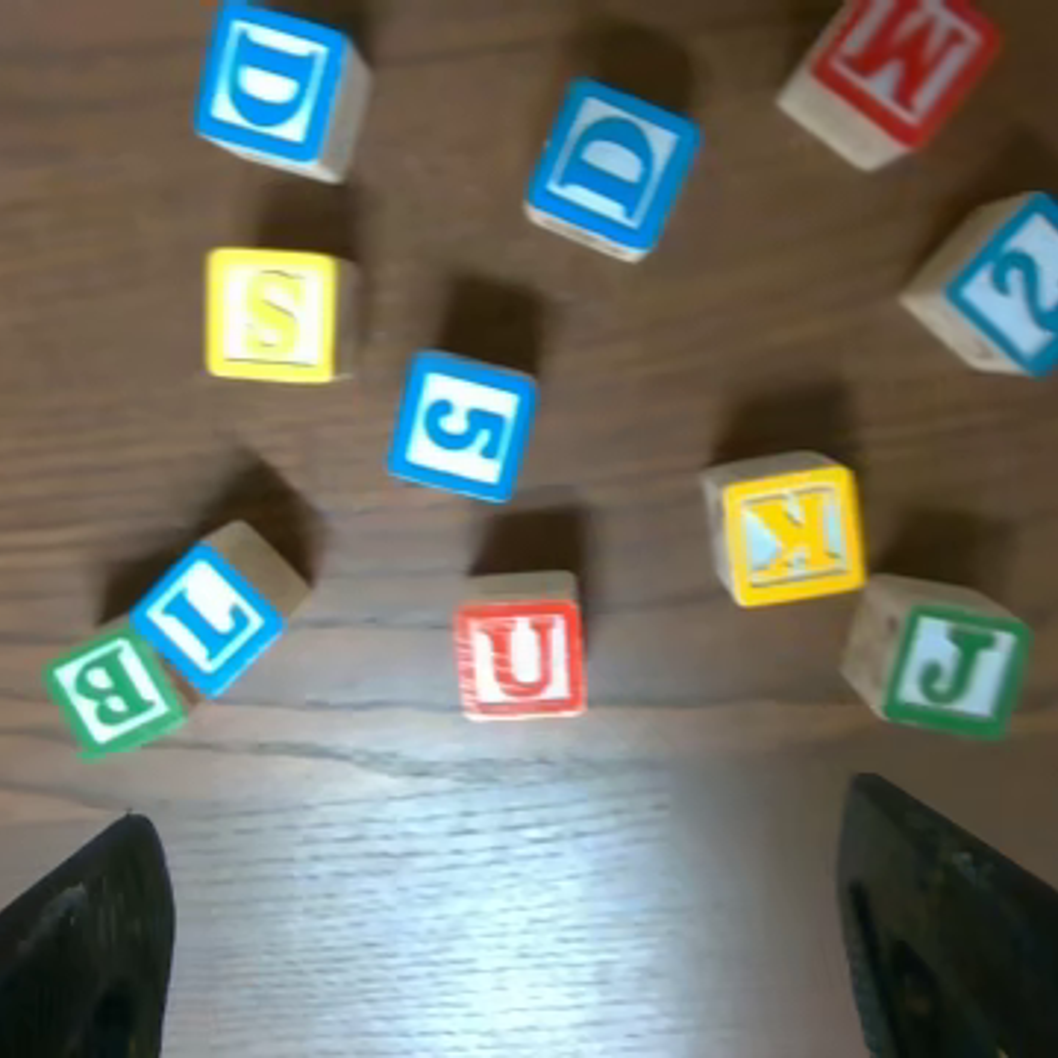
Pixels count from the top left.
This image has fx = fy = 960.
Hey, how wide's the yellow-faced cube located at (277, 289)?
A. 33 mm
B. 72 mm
A
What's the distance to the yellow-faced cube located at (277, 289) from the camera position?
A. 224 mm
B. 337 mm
A
